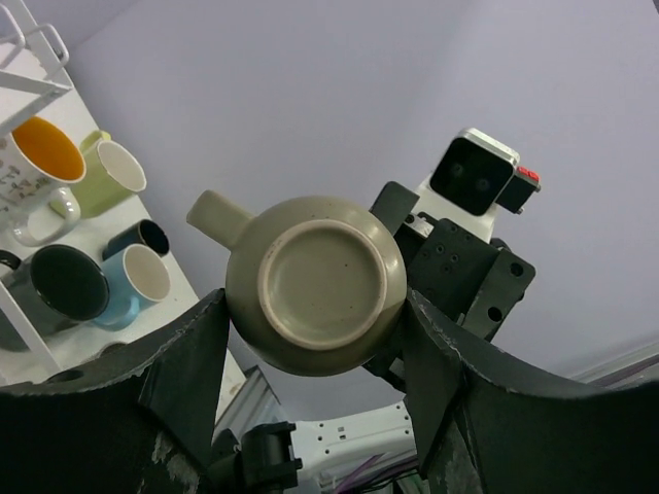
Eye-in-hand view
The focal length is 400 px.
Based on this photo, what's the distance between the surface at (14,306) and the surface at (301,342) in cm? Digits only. 34
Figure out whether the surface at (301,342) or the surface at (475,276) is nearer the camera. surface at (301,342)
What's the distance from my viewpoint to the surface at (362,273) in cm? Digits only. 12
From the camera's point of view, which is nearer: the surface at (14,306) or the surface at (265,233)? surface at (265,233)
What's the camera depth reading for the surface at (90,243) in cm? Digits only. 59
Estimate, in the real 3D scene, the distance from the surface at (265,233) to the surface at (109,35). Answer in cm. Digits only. 88
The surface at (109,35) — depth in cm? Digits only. 78
